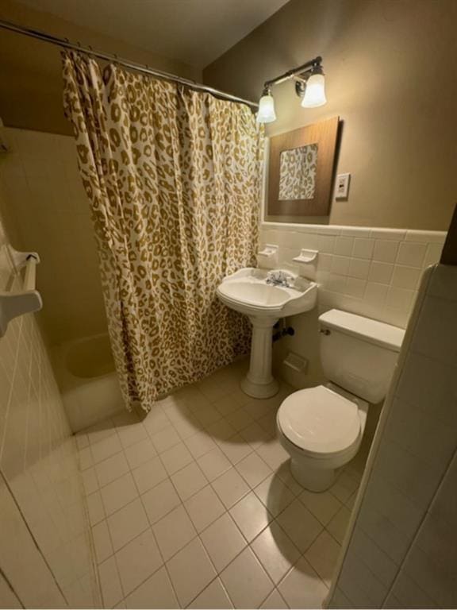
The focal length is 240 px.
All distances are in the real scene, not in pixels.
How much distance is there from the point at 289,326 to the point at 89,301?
166cm

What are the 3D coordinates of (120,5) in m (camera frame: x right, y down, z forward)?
(-0.60, -1.65, 1.34)

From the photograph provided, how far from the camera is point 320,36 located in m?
1.20

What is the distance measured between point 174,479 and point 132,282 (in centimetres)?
107

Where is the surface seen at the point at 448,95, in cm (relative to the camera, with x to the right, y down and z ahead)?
(82, -77, 90)

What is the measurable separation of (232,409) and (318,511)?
0.72 m

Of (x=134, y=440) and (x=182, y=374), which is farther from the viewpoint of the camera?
(x=182, y=374)

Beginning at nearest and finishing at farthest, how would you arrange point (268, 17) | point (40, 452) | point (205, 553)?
point (40, 452), point (205, 553), point (268, 17)

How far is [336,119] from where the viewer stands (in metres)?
1.21

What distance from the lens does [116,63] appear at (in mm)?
1091

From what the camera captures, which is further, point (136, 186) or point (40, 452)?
point (136, 186)

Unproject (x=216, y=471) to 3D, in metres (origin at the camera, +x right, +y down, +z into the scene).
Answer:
(-0.06, 0.90, 1.30)

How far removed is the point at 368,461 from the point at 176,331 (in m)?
1.31

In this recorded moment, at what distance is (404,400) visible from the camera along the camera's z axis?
48cm

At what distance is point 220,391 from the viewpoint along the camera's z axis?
184 centimetres

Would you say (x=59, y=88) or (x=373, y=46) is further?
(x=59, y=88)

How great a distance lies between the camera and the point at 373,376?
113 centimetres

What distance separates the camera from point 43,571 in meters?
0.49

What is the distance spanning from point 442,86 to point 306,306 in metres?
1.04

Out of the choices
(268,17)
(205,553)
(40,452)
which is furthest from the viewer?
(268,17)

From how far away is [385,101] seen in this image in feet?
3.45

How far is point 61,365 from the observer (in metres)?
1.69

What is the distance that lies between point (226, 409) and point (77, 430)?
0.95m
